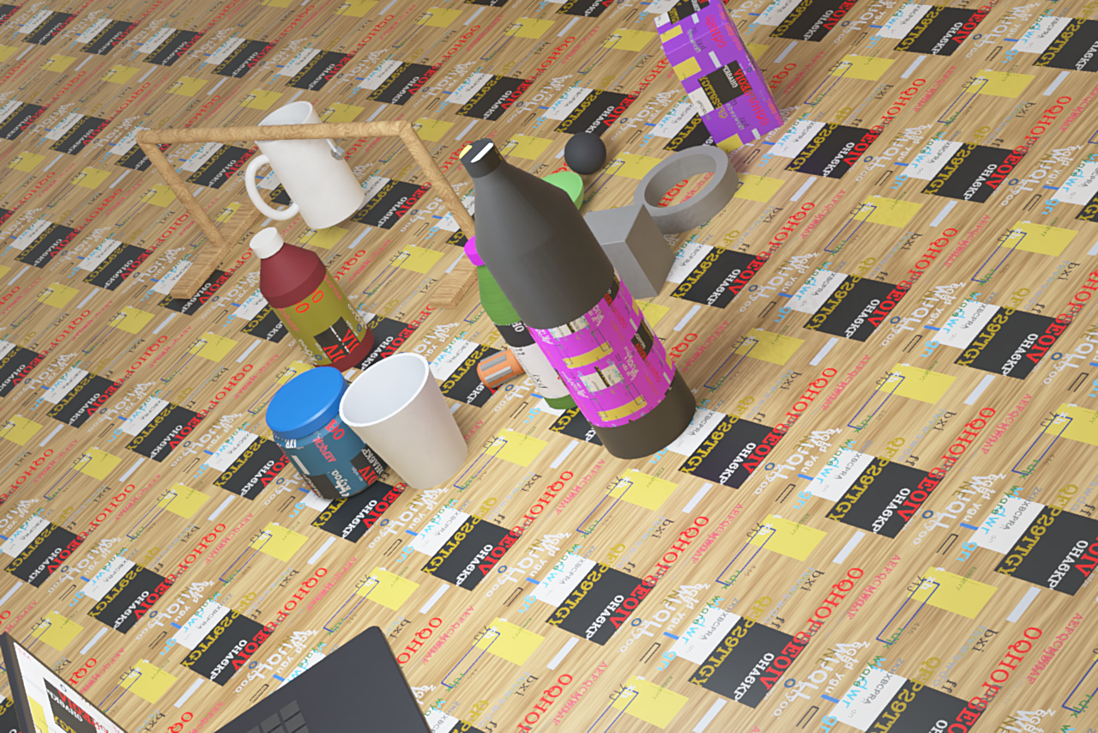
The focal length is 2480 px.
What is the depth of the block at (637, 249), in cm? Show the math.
True span ≈ 8.5 cm
Endpoints: (612, 209), (661, 288)
Apparent span = √((661 - 612)² + (288 - 209)²) = 93 px
Depth = focal length × true span / apparent span = 2480 × 8.5 / 93 = 226.7 cm
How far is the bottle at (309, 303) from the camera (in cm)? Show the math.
True span ≈ 16.2 cm
Endpoints: (259, 233), (354, 364)
Apparent span = √((354 - 259)² + (364 - 233)²) = 162 px
Depth = focal length × true span / apparent span = 2480 × 16.2 / 162 = 248.0 cm
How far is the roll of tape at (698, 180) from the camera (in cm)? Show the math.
True span ≈ 8.9 cm
Endpoints: (650, 213), (729, 160)
Apparent span = √((729 - 650)² + (213 - 160)²) = 95 px
Depth = focal length × true span / apparent span = 2480 × 8.9 / 95 = 232.3 cm
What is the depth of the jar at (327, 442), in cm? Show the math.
True span ≈ 12.1 cm
Endpoints: (297, 376), (351, 495)
Apparent span = √((351 - 297)² + (495 - 376)²) = 131 px
Depth = focal length × true span / apparent span = 2480 × 12.1 / 131 = 229.1 cm
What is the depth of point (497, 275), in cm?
200.2
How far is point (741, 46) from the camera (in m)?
2.325
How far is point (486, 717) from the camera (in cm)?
195.0
